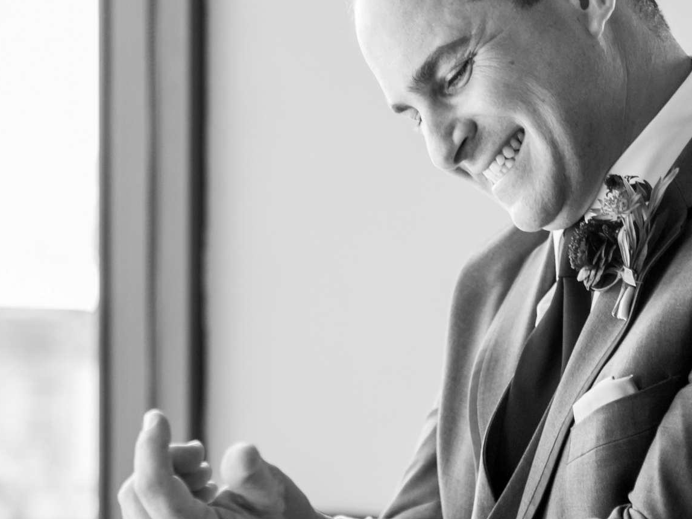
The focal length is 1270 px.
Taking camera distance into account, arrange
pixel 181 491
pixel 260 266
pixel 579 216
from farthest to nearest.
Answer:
pixel 260 266 > pixel 579 216 > pixel 181 491

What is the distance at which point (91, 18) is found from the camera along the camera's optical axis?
232 centimetres

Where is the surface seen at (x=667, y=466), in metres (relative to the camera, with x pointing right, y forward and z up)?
(0.25, 1.01, -0.16)

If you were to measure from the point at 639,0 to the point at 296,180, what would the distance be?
1027mm

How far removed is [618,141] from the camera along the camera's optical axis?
1.28 meters

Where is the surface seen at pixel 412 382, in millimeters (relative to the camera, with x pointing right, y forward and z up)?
(114, 2191, -211)

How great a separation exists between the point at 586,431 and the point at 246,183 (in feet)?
4.17

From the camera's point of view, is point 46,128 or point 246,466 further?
point 46,128

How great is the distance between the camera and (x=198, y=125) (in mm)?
2308

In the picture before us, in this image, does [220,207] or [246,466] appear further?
[220,207]

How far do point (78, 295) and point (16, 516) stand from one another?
42 cm

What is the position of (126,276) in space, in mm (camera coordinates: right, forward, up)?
(-398, 2290, -32)

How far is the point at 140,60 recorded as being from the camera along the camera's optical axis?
229 centimetres

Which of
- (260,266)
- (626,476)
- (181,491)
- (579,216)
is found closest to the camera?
(181,491)

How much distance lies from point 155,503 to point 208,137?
4.91 feet

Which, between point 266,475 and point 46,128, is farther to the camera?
point 46,128

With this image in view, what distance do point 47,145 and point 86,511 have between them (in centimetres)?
68

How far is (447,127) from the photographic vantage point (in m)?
1.27

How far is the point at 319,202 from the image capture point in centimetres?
225

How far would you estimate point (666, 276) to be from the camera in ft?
3.84

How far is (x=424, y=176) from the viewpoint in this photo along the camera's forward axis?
2.17 m

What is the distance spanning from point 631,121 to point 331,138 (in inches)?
39.7

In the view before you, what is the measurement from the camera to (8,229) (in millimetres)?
2277
